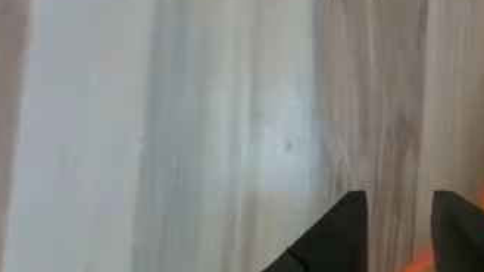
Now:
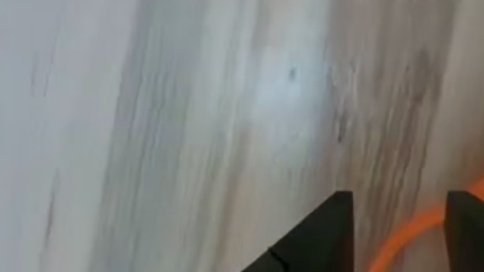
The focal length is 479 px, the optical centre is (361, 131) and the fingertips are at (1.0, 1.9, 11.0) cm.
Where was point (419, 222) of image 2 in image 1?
[418, 264]
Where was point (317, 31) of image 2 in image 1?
[305, 107]
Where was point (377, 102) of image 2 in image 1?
[366, 160]
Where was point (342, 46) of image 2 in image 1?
[329, 117]
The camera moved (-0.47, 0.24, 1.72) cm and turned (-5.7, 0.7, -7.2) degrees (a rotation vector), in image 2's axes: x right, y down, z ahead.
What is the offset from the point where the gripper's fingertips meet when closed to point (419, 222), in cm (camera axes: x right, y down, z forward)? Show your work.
Match in image 1: (418, 264)
Lens distortion: small
Without the rotation = (418, 264) rotated by (5.7, -0.7, 7.2) degrees = (397, 219)
Parallax in x = 397 − 419 = -22 px
Pixels from centre = 397 − 361 = 36 px
Depth = (focal length × move right − pixels from centre × move ahead) ÷ parallax = (479 × (-0.47) − 36 × 1.72) ÷ (-22) = (-225.13 − 61.92) ÷ (-22) = -287.05 ÷ (-22) = 13.0 cm
Right of the camera = (x − centre x) × depth ÷ focal length = (419 − 361) × 13.0 ÷ 479 = 1.6 cm
Down from the camera = (y − centre y) × depth ÷ focal length = (222 − 131) × 13.0 ÷ 479 = 2.5 cm
Offset = (right, down, depth) − fingertips = (1.6, 2.5, 13.0) − (1.0, 1.9, 11.0) = (0.6, 0.6, 2.0) cm
Would the fingertips close on that exact spot? no
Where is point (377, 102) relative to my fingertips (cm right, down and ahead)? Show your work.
Match in image 1: (366, 160)
Lens distortion: small
Without the rotation = (366, 160) rotated by (5.7, -0.7, 7.2) degrees = (359, 112)
Parallax in x = 359 − 377 = -18 px
Pixels from centre = 359 − 361 = -2 px
Depth = (focal length × move right − pixels from centre × move ahead) ÷ parallax = (479 × (-0.47) − (-2) × 1.72) ÷ (-18) = (-225.13 − (-3.44)) ÷ (-18) = -221.69 ÷ (-18) = 12.3 cm
Right of the camera = (x − centre x) × depth ÷ focal length = (377 − 361) × 12.3 ÷ 479 = 0.4 cm
Down from the camera = (y − centre y) × depth ÷ focal length = (102 − 131) × 12.3 ÷ 479 = -0.7 cm
Offset = (right, down, depth) − fingertips = (0.4, -0.7, 12.3) − (1.0, 1.9, 11.0) = (-0.6, -2.6, 1.3) cm
Would the fingertips close on that exact spot? no
